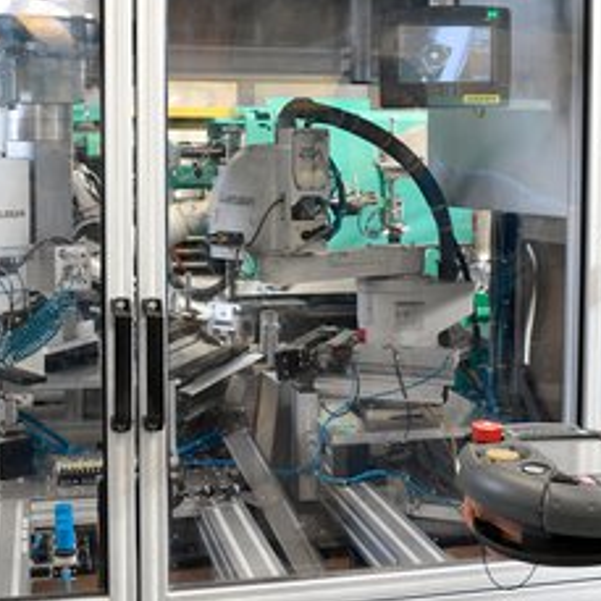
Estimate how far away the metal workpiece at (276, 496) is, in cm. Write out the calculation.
Opposite edges: (233, 431), (311, 576)
Actual span ≈ 38.1 cm
Span in the image = sqrt((311 - 233)^2 + (576 - 431)^2) = 165 px
Focal length ≈ 960 px
Distance = focal length * actual span / span in the image = 960 * 38.1 / 165 = 221.7 cm
